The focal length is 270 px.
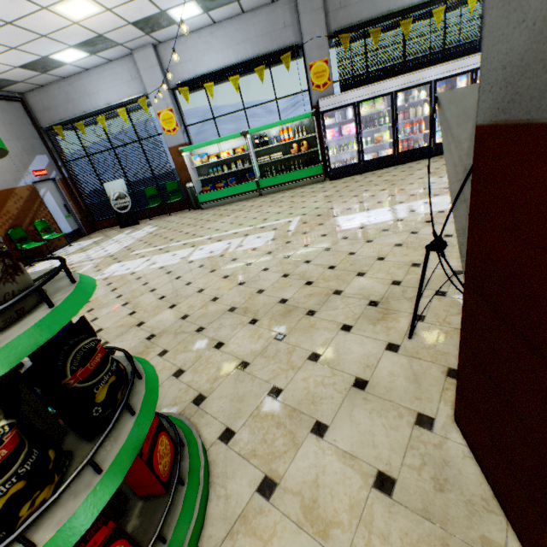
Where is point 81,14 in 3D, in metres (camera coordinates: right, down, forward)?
(-4.21, -5.67, 6.00)

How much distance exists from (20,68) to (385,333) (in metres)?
11.4

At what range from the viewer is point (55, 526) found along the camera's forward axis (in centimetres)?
90

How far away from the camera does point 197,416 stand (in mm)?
2045

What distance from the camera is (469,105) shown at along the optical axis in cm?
150

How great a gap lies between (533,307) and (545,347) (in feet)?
0.38

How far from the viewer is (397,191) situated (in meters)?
6.03

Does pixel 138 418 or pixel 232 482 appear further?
pixel 232 482

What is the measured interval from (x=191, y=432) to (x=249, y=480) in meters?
0.49

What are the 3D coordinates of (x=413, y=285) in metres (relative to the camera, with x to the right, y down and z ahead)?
(1.45, 0.13, 2.83)

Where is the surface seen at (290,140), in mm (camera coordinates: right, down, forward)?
(535, -4263, 8773)

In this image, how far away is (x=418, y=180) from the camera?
6348mm

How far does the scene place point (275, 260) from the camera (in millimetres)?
4273

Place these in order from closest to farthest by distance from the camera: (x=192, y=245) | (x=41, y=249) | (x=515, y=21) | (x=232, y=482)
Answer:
(x=515, y=21) < (x=232, y=482) < (x=192, y=245) < (x=41, y=249)

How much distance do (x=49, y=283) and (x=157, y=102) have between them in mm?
9938

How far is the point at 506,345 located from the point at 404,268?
7.58 feet

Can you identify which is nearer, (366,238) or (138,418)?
(138,418)

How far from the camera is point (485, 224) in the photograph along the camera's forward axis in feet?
3.18

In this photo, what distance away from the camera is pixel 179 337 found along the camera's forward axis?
3.04 m

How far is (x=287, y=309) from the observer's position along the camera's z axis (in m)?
3.00

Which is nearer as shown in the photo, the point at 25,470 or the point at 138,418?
the point at 25,470

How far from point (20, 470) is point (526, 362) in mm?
1669

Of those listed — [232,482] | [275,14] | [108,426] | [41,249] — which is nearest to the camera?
[108,426]
